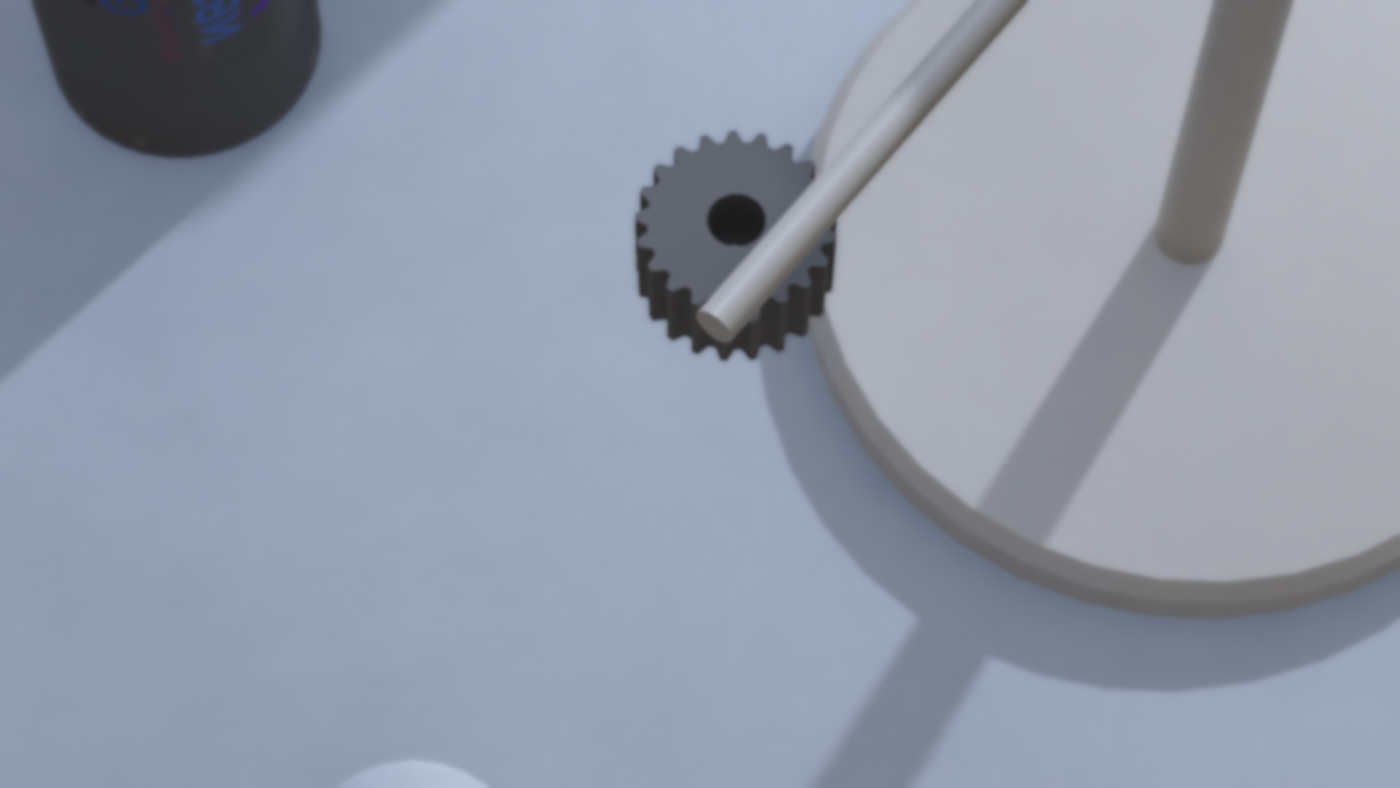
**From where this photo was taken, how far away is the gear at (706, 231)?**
18.7 inches.

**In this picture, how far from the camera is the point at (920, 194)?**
27.7 inches.

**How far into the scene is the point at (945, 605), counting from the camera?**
27.0 inches.

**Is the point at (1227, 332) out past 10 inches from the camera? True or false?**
True.

